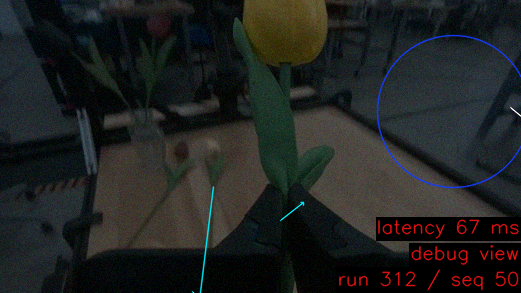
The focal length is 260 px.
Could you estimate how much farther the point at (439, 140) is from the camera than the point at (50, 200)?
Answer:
Approximately 0.75 m.
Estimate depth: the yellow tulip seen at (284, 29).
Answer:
Approximately 0.10 m.
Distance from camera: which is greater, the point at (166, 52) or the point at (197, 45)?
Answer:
The point at (197, 45).
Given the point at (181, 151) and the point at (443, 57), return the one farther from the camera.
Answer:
The point at (443, 57).
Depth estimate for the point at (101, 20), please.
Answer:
Approximately 2.21 m.
